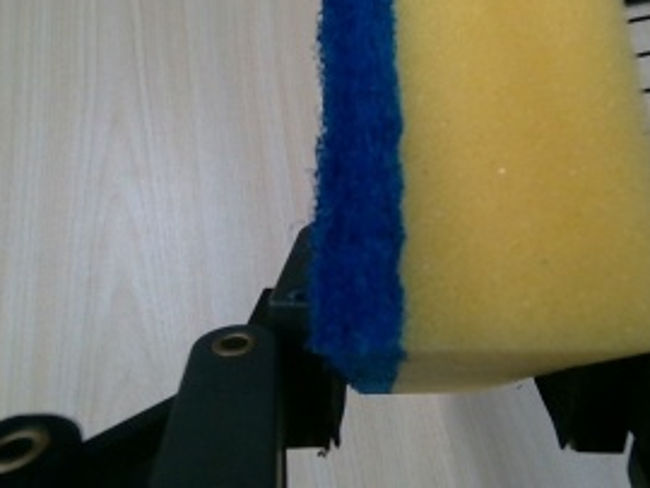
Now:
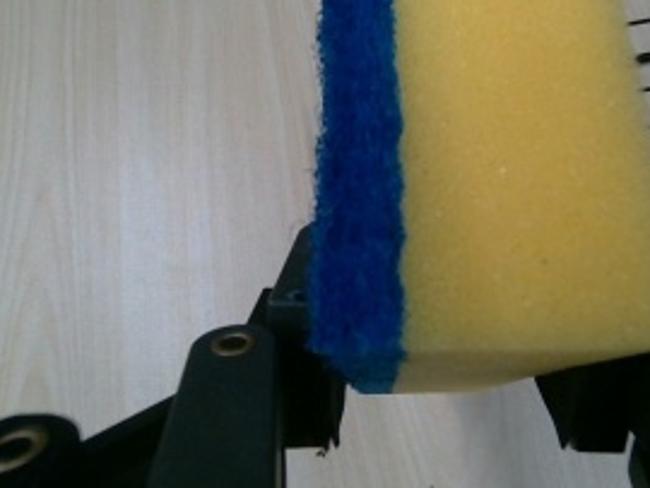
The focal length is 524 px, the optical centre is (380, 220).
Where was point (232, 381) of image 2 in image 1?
on the gripper
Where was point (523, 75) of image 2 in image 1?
moved
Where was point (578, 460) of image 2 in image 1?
out of view
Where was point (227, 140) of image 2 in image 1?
[292, 59]
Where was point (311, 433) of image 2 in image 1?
on the gripper
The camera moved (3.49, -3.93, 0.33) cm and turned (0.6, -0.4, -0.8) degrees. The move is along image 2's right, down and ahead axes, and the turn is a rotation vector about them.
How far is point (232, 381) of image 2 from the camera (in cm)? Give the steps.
Match in image 1: it moves with the camera, so can't triangulate
Estimated depth ≈ 6.5 cm
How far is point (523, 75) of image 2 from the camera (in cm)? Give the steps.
Match in image 1: it moved, so can't triangulate
Estimated depth ≈ 6.0 cm
